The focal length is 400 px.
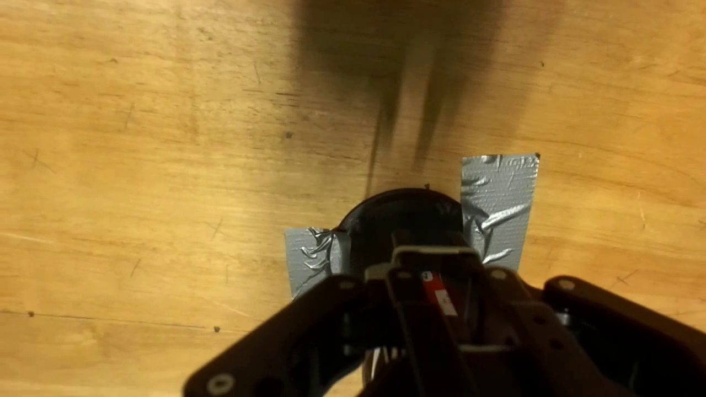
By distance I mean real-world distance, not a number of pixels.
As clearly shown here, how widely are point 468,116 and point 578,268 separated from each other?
0.150m

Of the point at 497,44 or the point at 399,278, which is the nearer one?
the point at 399,278

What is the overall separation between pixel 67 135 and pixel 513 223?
0.283 metres

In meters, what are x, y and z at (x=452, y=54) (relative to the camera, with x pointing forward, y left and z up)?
(0.222, -0.053, 0.080)

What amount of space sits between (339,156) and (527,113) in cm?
11.4

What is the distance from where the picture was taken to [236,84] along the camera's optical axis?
0.741 feet

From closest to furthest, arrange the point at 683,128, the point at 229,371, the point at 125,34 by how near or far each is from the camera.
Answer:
the point at 229,371 → the point at 125,34 → the point at 683,128

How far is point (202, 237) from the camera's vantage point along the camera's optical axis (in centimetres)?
27.3

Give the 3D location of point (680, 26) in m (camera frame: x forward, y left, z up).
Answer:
(0.219, -0.176, 0.094)

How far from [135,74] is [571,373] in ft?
0.785

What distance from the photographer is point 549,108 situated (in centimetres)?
23.8

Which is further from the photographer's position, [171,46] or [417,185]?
[417,185]

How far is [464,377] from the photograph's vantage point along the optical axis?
0.075 metres

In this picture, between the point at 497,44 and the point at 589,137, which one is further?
the point at 589,137

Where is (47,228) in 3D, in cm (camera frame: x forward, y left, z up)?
(26.5, 20.1, -1.8)

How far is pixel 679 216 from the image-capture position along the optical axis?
0.277m

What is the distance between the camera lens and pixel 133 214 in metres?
0.263

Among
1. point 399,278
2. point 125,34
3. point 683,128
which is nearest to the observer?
point 399,278

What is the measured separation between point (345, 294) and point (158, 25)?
181 mm

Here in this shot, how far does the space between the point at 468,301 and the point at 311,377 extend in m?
0.061

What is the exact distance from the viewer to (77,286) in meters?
0.289

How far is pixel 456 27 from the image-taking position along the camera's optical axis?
215 mm

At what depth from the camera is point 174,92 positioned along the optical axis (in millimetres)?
227
